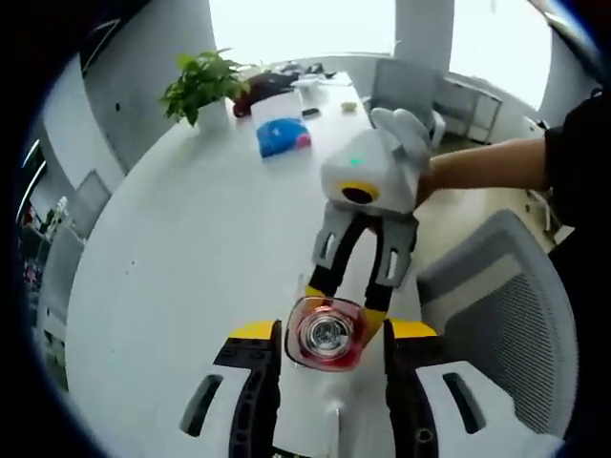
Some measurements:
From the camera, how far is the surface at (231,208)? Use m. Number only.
0.372

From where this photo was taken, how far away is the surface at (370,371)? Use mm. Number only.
201

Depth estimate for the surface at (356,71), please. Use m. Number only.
1.388

